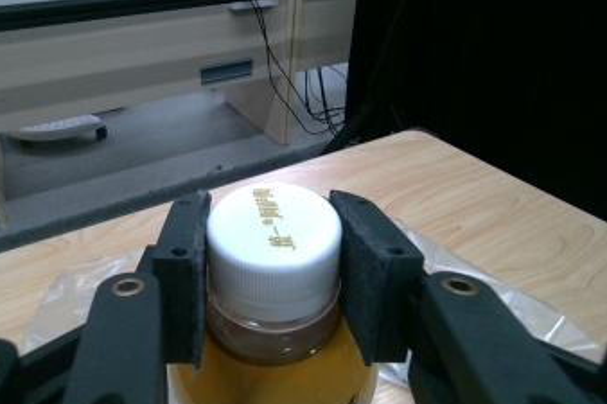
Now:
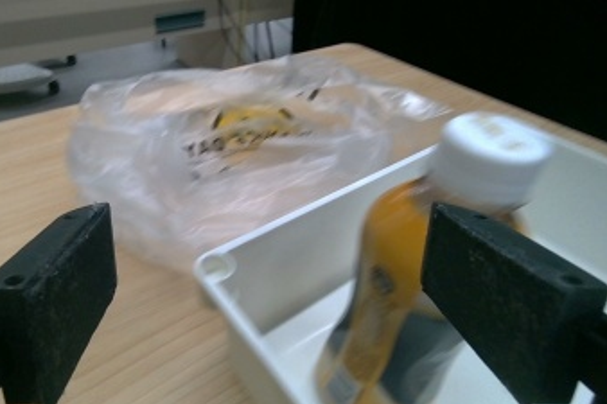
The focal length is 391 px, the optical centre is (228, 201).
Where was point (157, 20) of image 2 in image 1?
[202, 71]
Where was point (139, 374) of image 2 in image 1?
out of view
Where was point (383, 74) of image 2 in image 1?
[460, 183]
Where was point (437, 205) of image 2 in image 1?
on the gripper
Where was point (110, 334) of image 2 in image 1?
out of view
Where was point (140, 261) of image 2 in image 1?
out of view
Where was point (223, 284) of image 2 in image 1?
out of view
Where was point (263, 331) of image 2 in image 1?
out of view
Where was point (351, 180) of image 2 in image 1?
out of view
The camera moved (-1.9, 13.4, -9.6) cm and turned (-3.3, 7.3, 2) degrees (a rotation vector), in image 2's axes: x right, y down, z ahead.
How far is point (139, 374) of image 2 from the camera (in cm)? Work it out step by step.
In image 1: out of view, so can't triangulate
Estimated depth ≈ 22.8 cm
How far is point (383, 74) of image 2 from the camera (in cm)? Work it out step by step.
In image 1: (460, 183)
Lens distortion: small
Corrected for the turn = (460, 183) rotated by (3.3, -7.3, -2) degrees = (397, 155)
Disparity in y = 155 - 74 = 81 px
Pixels from centre = 155 - 201 = -46 px
Depth = (focal length × move down - pixels from centre × move ahead) / disparity = (391 × 13.4 - (-46) × (-9.6)) / 81 = (5239.4 - 441.6) / 81 = 4797.8 / 81 = 59.2 cm
